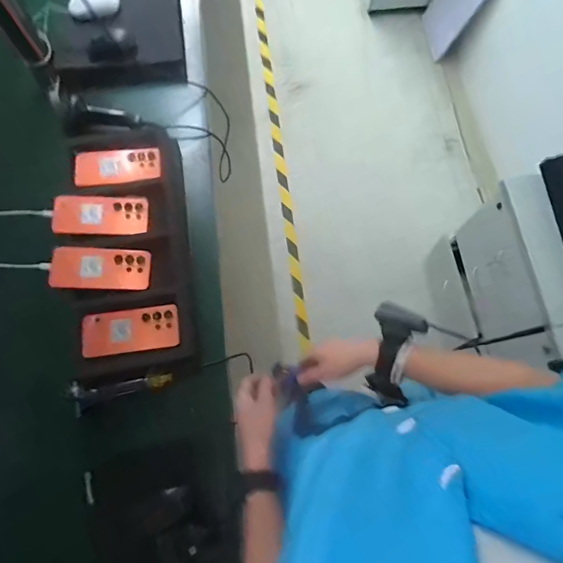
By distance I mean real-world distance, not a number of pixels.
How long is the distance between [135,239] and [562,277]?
0.989 metres

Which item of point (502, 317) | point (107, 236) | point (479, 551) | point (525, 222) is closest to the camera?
point (479, 551)

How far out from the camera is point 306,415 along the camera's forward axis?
25.14 inches

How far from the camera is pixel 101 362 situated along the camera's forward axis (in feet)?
2.134

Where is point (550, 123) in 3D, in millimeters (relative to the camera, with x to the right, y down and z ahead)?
(987, -581, 1361)

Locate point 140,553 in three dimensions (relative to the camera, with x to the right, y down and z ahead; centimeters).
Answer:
(-23.1, 44.4, 60.7)

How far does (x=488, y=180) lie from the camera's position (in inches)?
61.83

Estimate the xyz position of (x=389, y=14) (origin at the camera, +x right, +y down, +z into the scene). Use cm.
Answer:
(54.1, -133.4, 185.2)

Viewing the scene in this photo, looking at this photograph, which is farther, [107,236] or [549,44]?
[549,44]

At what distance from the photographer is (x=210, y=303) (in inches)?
28.21

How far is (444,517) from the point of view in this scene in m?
0.234

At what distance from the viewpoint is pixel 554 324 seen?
868 mm

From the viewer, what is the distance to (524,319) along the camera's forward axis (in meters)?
0.950

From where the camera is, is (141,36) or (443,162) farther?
(443,162)

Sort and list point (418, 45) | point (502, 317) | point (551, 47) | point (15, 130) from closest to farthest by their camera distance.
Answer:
point (15, 130) → point (502, 317) → point (551, 47) → point (418, 45)

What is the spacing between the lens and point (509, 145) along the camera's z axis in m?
1.609

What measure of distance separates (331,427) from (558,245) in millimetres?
793

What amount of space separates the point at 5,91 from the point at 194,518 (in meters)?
0.943

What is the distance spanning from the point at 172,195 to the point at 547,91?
1.392 metres

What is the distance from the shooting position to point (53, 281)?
650 mm

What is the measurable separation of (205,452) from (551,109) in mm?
1589

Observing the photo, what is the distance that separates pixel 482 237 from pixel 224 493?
3.210ft
